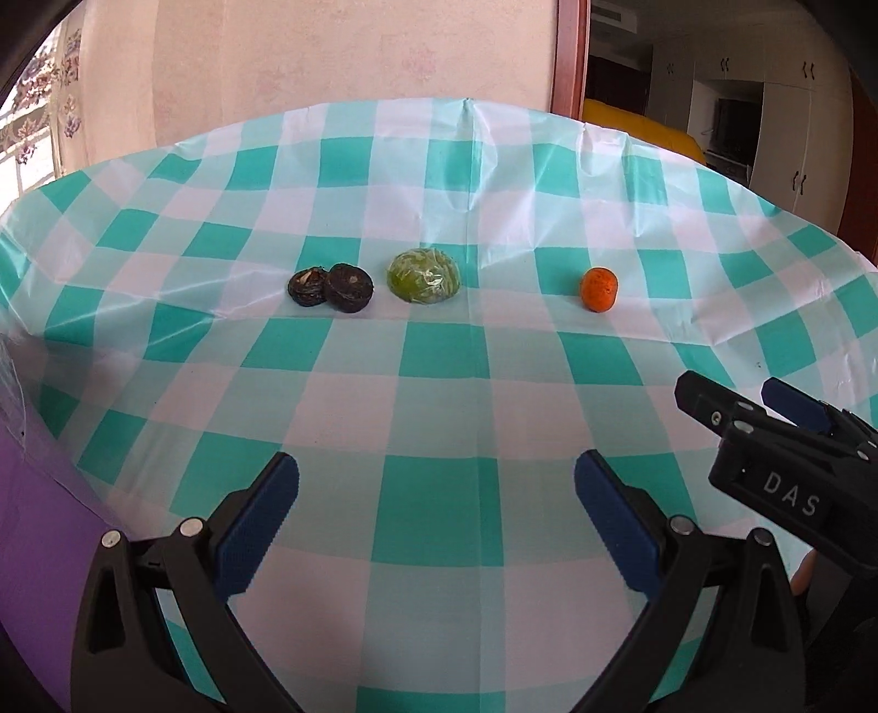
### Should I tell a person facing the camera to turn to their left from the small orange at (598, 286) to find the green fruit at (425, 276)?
no

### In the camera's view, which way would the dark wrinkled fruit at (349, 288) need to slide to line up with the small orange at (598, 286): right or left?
right

